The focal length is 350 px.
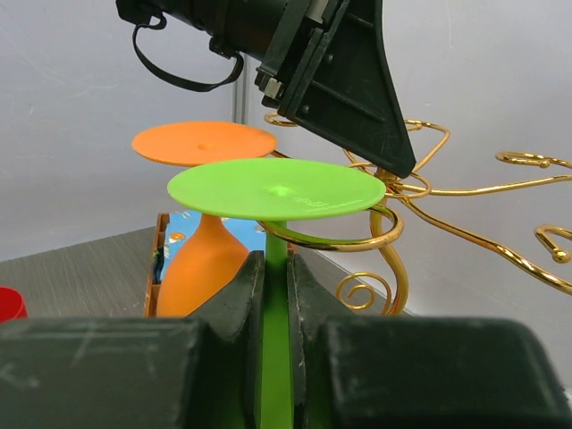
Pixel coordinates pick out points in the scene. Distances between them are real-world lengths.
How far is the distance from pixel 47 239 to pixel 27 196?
0.098 m

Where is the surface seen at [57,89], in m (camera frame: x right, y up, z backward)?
(-0.410, 0.236, -0.637)

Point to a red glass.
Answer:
[8, 304]

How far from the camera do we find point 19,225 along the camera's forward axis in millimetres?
680

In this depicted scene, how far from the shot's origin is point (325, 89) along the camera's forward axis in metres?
0.192

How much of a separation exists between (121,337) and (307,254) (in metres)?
0.725

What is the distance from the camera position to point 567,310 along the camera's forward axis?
0.443 meters

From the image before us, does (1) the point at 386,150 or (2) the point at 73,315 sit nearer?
(1) the point at 386,150

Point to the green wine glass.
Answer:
[276, 187]

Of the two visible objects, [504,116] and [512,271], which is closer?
[504,116]

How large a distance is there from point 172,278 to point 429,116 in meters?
0.470

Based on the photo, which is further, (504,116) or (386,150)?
(504,116)

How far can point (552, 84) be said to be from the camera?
1.344 ft

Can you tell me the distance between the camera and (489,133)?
47.2 cm

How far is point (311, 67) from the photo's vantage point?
186 mm

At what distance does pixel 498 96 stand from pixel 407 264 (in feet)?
0.971

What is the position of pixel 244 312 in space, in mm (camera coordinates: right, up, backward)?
(-9, -22, -83)

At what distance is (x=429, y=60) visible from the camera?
51.3cm

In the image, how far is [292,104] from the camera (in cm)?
19.4
